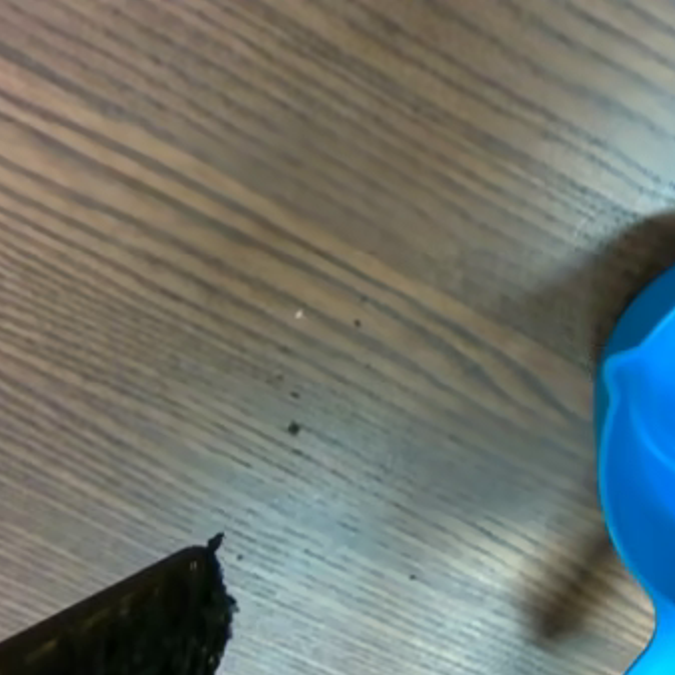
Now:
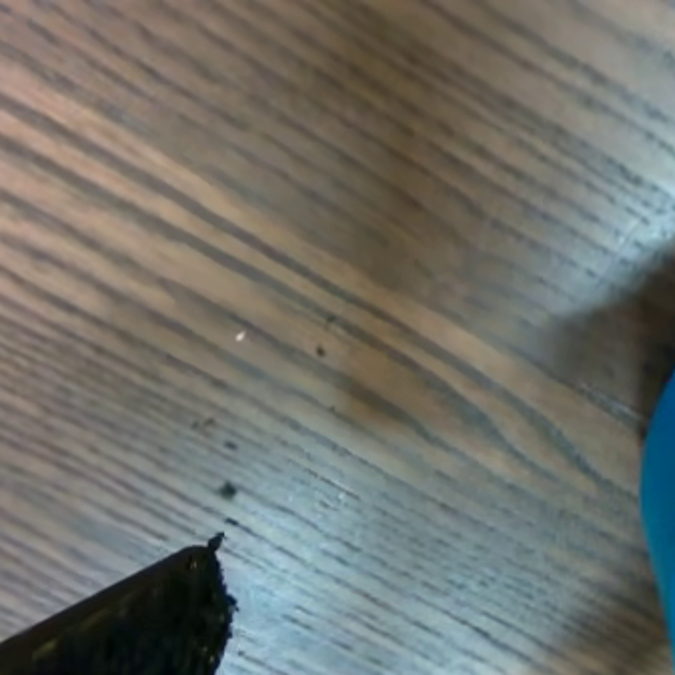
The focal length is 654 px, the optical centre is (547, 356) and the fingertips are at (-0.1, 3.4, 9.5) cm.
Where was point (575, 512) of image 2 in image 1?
[550, 439]
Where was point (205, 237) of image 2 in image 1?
[271, 243]
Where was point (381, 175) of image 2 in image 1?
[398, 195]
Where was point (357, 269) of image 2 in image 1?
[382, 262]
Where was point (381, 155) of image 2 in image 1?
[398, 180]
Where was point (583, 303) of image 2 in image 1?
[548, 281]
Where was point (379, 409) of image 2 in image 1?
[402, 365]
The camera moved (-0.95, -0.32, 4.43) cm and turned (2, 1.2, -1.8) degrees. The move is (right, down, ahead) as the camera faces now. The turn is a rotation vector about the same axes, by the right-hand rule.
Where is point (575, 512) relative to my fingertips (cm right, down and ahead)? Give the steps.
Same point in image 1: (550, 439)
Lens distortion: small
Without the rotation = (550, 439) rotated by (-2, -1.2, 1.8) degrees = (533, 462)
Parallax in y = 462 - 512 = -50 px
Pixels from centre = 462 - 356 = 106 px
Depth = (focal length × move down - pixels from centre × move ahead) / parallax = (654 × (-0.32) - 106 × 4.43) / (-50) = (-209.28 - 469.58) / (-50) = -678.86 / (-50) = 13.6 cm
Right of the camera = (x - centre x) × depth / focal length = (575 - 547) × 13.6 / 654 = 0.6 cm
Down from the camera = (y - centre y) × depth / focal length = (512 - 356) × 13.6 / 654 = 3.2 cm
From the fingertips = (right, down, depth) - fingertips = (0.6, 3.2, 13.6) - (-0.1, 3.4, 9.5) = (0.7, -0.2, 4.1) cm
Between the fingers? no
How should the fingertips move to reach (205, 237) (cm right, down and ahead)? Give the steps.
Same point in image 1: (271, 243)
Lens distortion: small
Without the rotation = (271, 243) rotated by (-2, -1.2, 1.8) degrees = (260, 257)
Parallax in x = 260 - 205 = 55 px
Pixels from centre = 260 - 547 = -287 px
Depth = (focal length × move right - pixels from centre × move ahead) / parallax = (654 × (-0.95) - (-287) × 4.43) / 55 = (-621.3 - (-1271.41)) / 55 = 650.11 / 55 = 11.8 cm
Right of the camera = (x - centre x) × depth / focal length = (205 - 547) × 11.8 / 654 = -6.2 cm
Down from the camera = (y - centre y) × depth / focal length = (237 - 356) × 11.8 / 654 = -2.1 cm
From the fingertips = (right, down, depth) - fingertips = (-6.2, -2.1, 11.8) - (-0.1, 3.4, 9.5) = (-6.1, -5.5, 2.3) cm
Between the fingers? no
